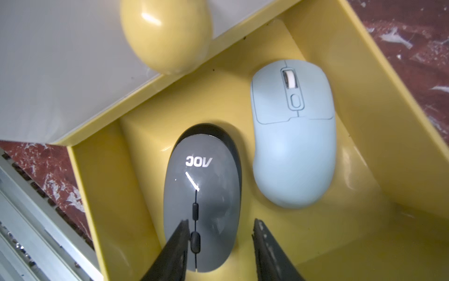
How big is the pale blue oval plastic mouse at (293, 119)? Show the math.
Real span ≈ 10.1 cm
Edge pixels: (292, 60), (296, 207)
Span in pixels = √((296 − 292)² + (207 − 60)²) = 147 px
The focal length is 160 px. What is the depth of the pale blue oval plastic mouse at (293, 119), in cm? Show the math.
Distance = focal length × real span / span in pixels = 160 × 10.1 / 147 = 11.0 cm
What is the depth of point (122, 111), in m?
0.104
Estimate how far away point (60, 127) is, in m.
0.091
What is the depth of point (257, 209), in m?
0.140
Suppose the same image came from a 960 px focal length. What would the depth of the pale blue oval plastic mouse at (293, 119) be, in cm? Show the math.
Distance = focal length × real span / span in pixels = 960 × 10.1 / 147 = 66.0 cm
